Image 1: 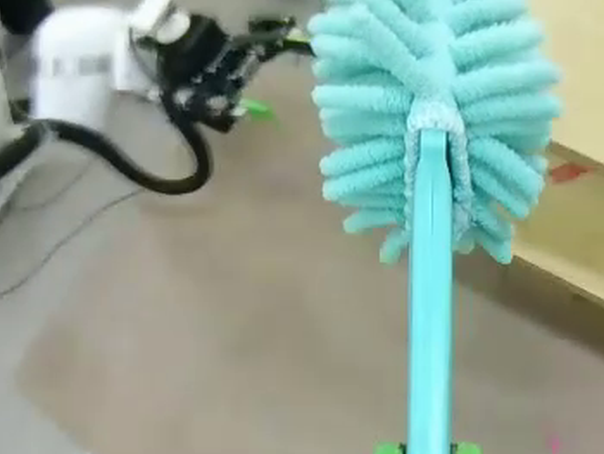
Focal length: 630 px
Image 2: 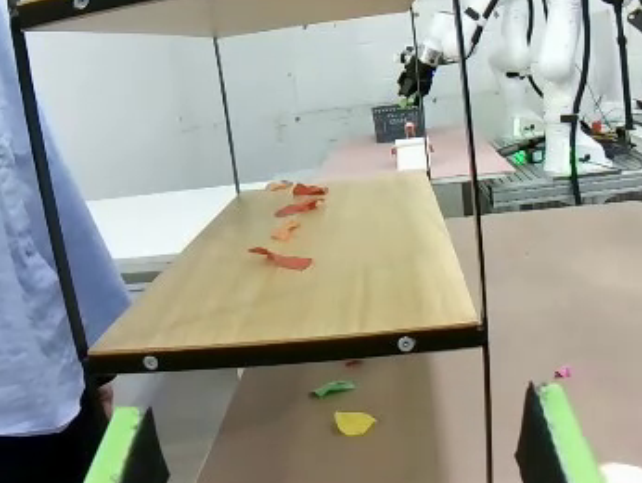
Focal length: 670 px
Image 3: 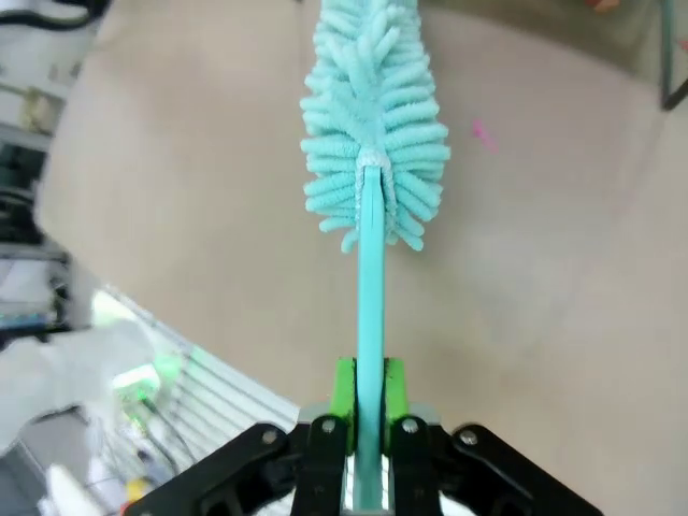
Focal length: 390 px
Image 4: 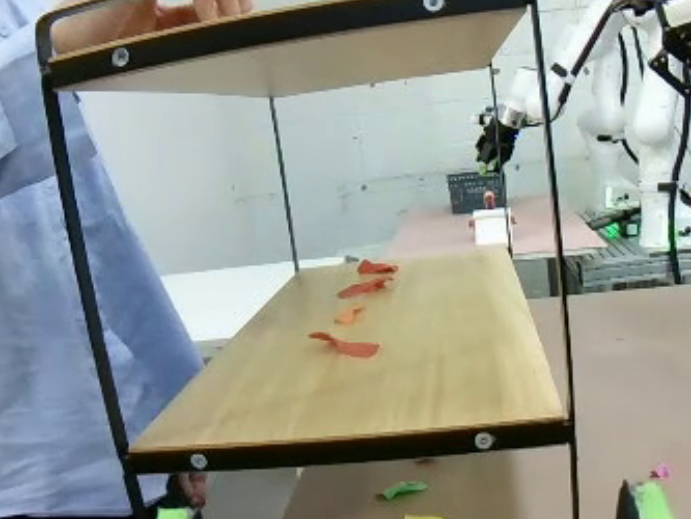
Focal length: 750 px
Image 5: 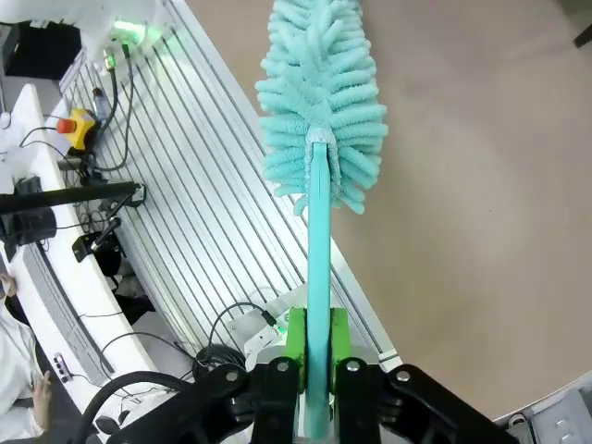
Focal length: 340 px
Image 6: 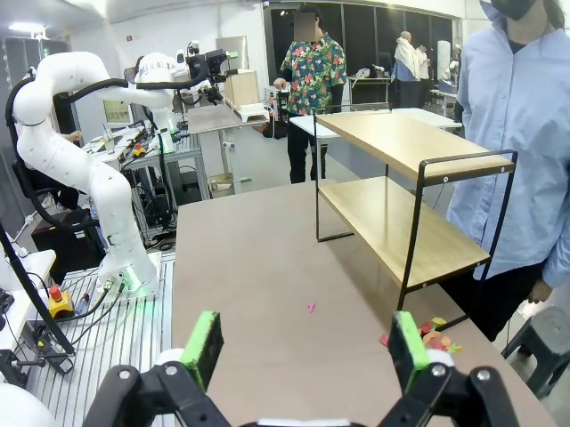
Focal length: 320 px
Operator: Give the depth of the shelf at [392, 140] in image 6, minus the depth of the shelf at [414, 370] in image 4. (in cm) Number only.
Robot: 11.7
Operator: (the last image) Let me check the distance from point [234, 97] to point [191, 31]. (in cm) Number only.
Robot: 414.2
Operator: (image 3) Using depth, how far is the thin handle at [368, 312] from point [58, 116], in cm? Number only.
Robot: 248.4
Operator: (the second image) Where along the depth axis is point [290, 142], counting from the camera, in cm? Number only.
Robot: 363.6
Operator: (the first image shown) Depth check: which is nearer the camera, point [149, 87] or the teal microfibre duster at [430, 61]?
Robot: teal microfibre duster at [430, 61]
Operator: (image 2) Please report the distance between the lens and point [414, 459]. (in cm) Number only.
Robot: 47.9
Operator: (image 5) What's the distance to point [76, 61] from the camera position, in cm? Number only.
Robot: 70.1
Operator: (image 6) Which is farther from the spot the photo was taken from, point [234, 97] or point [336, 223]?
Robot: point [234, 97]
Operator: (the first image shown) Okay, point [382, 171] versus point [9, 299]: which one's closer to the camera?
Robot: point [382, 171]
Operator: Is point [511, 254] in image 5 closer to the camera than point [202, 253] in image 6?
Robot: yes
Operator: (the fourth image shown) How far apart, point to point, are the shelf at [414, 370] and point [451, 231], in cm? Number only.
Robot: 187.8
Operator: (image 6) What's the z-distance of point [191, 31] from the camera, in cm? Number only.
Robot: 537.2
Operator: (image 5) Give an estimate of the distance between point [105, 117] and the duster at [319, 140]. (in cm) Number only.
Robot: 73.5
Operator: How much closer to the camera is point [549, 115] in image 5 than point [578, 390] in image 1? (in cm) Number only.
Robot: 33.7
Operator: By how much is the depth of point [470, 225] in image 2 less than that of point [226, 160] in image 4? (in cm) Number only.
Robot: 244.9
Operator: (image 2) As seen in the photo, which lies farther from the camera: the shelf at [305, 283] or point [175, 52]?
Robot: point [175, 52]
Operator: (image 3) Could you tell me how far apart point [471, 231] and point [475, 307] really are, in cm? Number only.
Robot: 6.4
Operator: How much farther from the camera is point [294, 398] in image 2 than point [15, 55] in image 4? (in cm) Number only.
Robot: 20.0
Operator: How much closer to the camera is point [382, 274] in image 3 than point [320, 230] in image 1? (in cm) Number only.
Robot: 64.1
